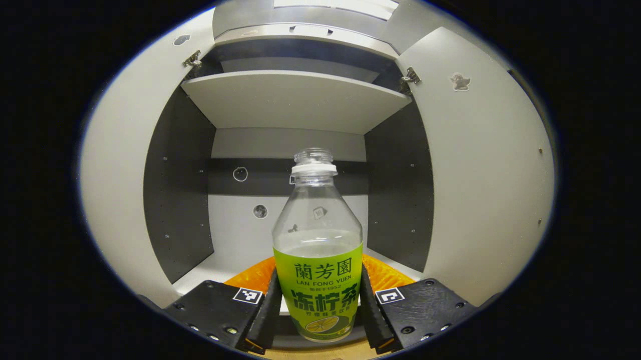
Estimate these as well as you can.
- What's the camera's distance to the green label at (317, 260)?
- 7.6 cm
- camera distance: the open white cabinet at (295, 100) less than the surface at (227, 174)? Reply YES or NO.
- YES
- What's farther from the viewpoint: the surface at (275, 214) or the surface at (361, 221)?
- The surface at (361, 221)
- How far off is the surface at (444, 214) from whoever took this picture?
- 19.8 cm
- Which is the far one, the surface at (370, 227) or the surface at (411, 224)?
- The surface at (370, 227)
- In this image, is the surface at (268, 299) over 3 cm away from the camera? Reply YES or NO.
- YES
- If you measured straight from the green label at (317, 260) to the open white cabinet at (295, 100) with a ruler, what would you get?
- 33.5 cm
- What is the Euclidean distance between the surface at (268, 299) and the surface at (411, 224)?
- 30.4 cm
